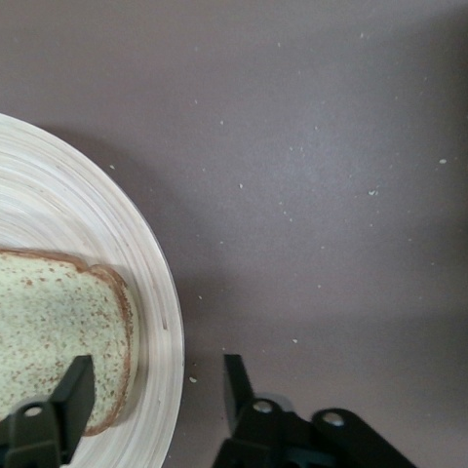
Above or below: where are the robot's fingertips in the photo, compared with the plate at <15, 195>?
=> Below.
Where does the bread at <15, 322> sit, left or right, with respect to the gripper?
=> Left.
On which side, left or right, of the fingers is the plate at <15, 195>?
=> Left.
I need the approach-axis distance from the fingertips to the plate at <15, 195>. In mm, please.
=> Approx. 86 millimeters.
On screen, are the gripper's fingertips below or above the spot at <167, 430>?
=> Above.
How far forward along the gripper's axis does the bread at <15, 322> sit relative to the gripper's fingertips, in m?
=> Approx. 0.06 meters.
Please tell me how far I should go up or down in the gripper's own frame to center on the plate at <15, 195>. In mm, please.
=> 76 millimeters up.
